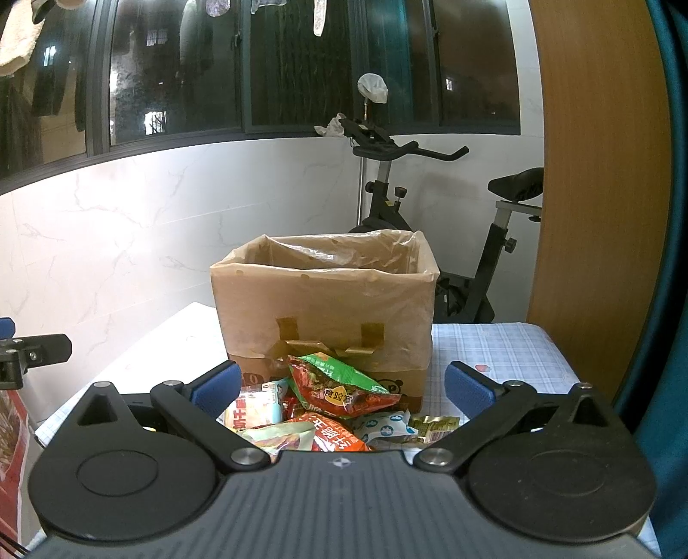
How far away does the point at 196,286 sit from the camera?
134.6cm

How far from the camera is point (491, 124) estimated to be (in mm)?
1208

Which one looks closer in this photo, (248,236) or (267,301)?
(267,301)

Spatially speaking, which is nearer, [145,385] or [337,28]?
[145,385]

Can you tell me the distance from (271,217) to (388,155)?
651 millimetres

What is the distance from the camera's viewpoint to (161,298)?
4.045ft

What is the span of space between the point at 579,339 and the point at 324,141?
1.554 metres

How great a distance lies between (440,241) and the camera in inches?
61.02

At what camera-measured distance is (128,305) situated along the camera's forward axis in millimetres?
1138

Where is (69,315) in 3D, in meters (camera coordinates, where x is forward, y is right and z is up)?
(0.960, -1.110, -0.127)

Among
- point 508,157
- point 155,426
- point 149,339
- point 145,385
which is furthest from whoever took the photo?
point 508,157

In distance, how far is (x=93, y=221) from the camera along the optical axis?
3.216 ft

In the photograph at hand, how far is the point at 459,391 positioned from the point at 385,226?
140.7 cm

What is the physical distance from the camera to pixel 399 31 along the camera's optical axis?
145.5cm

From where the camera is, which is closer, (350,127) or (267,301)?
(267,301)

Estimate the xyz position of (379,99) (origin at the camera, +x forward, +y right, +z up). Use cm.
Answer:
(165.8, 22.3, 108.1)

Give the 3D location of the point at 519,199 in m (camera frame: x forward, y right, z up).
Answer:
(0.931, 0.596, 0.285)

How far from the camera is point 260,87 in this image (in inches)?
56.10

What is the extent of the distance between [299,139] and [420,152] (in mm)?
629

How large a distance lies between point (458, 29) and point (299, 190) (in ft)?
3.976

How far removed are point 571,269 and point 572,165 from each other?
23.4 cm

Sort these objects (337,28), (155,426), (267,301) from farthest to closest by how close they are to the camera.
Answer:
1. (337,28)
2. (267,301)
3. (155,426)

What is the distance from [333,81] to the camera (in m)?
1.670
